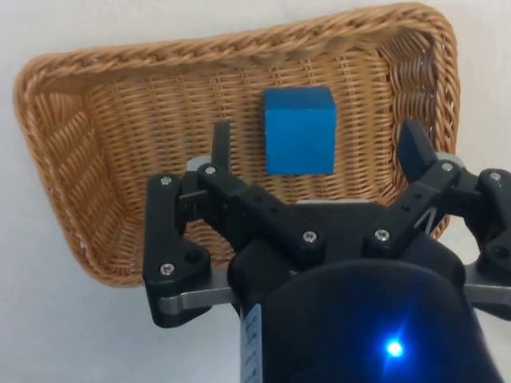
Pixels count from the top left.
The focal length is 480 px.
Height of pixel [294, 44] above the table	0.06 m.
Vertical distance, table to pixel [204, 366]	0.00 m.
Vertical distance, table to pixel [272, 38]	0.06 m.
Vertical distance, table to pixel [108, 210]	0.03 m.
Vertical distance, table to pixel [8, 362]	0.00 m.
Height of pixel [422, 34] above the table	0.05 m.
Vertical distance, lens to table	0.38 m.
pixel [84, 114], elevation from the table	0.02 m.
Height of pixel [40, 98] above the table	0.06 m.
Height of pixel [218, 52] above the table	0.06 m.
